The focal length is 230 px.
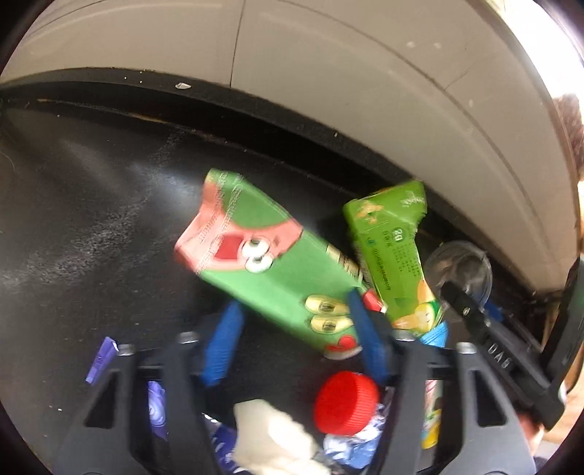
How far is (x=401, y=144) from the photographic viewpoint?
0.119m

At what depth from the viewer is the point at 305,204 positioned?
17.0cm

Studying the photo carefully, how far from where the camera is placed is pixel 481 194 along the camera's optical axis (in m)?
0.123

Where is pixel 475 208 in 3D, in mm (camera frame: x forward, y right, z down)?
(141, 153, -26)

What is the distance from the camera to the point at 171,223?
141mm

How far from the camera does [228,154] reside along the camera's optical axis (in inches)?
6.33

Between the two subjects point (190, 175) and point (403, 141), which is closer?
point (403, 141)

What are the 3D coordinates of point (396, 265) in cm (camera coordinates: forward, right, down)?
(12.9, 6.4, 1.5)

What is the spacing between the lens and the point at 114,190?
12.9 cm

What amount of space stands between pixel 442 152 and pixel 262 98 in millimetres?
117

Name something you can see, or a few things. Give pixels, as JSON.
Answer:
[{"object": "red bottle cap", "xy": [346, 401]}, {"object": "purple tube", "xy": [102, 361]}, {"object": "black counter", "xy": [91, 219]}]

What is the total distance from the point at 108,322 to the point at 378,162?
221 millimetres

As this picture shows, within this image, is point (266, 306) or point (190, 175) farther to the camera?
point (190, 175)

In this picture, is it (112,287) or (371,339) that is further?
(112,287)

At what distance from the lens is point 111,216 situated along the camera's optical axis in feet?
0.415

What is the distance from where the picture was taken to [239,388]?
13.3cm

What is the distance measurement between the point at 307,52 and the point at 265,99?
0.047m

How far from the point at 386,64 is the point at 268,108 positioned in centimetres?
7.8
